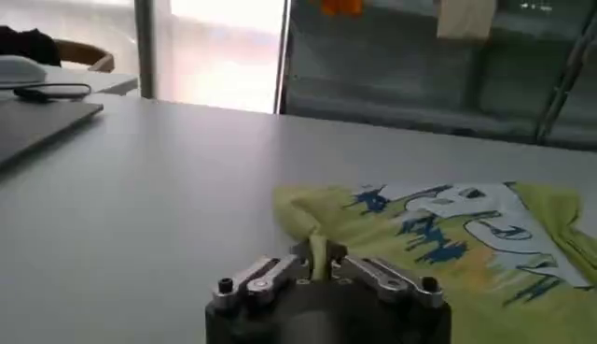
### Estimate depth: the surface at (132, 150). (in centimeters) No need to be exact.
34 centimeters

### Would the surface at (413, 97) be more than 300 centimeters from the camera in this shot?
No

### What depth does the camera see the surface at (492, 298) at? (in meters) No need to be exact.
0.20 meters

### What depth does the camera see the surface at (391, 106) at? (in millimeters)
1152 millimeters

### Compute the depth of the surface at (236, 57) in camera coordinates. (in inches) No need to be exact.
62 inches

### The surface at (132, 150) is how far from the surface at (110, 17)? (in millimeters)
1566 millimeters

